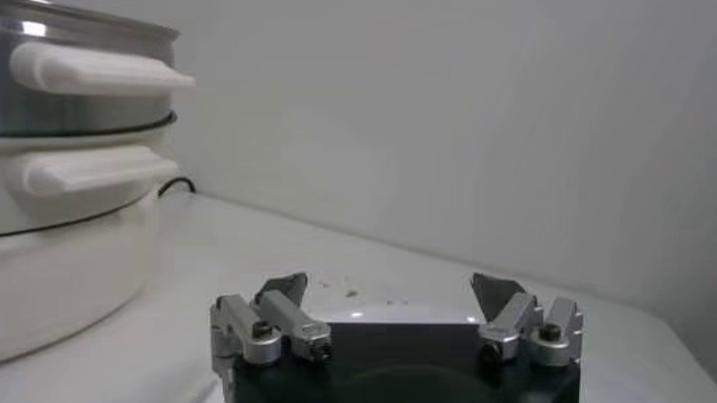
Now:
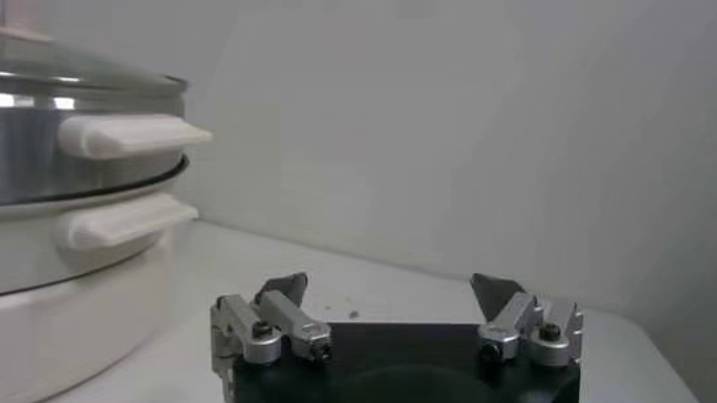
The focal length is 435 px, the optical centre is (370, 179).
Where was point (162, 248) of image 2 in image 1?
[144, 210]
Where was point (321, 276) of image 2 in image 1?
[323, 256]
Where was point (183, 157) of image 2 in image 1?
[171, 112]
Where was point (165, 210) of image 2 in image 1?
[140, 161]
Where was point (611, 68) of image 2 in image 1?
[647, 36]
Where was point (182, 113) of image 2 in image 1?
[169, 61]
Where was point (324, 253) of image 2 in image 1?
[326, 231]
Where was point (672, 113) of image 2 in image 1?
[715, 87]
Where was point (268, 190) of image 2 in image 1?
[271, 163]
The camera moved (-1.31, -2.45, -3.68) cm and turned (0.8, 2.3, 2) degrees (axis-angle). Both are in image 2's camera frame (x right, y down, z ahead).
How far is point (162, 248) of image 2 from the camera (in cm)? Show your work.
Match in image 1: (144, 210)
Lens distortion: small
With the camera's turn undone = (144, 210) rotated by (-0.8, -2.3, -2) degrees = (122, 225)
Shift in x = 122 − 162 = -40 px
Pixels from centre = 122 − 370 = -248 px
Depth = (focal length × move right − pixels from centre × move ahead) / shift = (435 × (-1.31) − (-248) × (-3.68)) / (-40) = (-569.85 − 912.64) / (-40) = -1482.49 / (-40) = 37.1 cm
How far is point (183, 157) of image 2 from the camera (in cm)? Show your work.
Match in image 1: (171, 112)
Lens distortion: small
With the camera's turn undone = (171, 112) rotated by (-0.8, -2.3, -2) degrees = (148, 124)
Shift in x = 148 − 183 = -35 px
Pixels from centre = 148 − 370 = -222 px
Depth = (focal length × move right − pixels from centre × move ahead) / shift = (435 × (-1.31) − (-222) × (-3.68)) / (-35) = (-569.85 − 816.96) / (-35) = -1386.81 / (-35) = 39.6 cm
